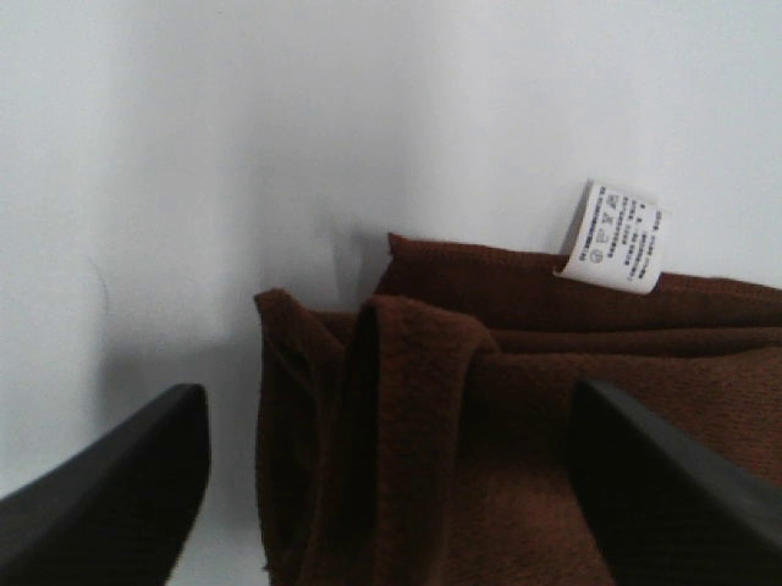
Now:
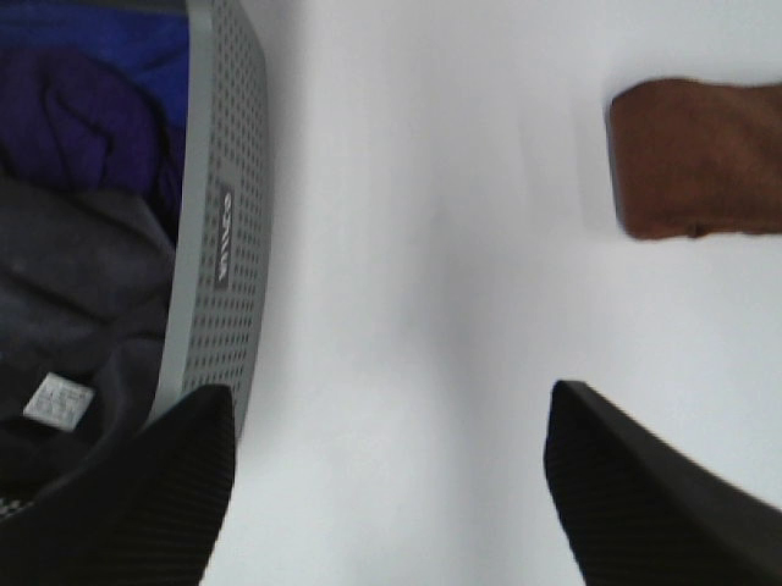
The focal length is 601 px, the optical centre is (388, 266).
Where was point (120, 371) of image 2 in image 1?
out of view
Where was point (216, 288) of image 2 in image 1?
out of view
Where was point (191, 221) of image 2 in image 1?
out of view
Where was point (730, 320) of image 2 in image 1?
out of view
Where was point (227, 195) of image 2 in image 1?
out of view
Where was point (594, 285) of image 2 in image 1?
out of view
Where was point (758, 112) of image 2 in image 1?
out of view
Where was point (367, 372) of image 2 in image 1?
out of view
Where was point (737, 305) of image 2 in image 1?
out of view
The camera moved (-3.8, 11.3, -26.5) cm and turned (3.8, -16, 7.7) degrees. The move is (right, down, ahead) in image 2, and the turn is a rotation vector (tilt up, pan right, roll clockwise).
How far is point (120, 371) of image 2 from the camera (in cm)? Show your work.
Same point in image 1: out of view, so can't triangulate
Depth ≈ 37.5 cm
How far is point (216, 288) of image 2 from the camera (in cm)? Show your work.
Same point in image 1: out of view, so can't triangulate
Depth ≈ 31.4 cm
